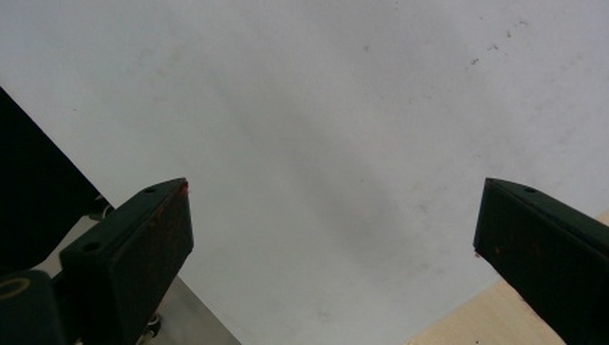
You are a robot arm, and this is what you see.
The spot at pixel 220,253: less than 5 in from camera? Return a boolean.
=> False
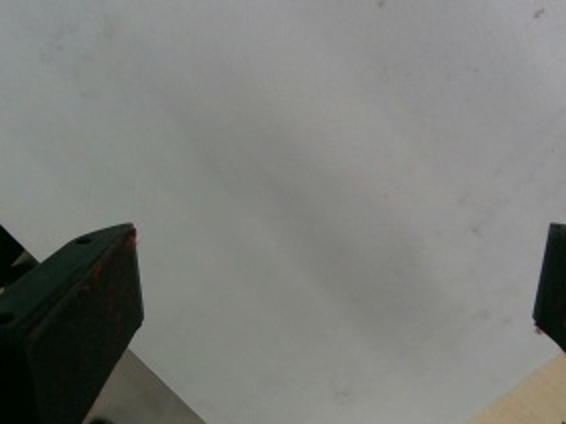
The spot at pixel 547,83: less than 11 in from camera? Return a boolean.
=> True
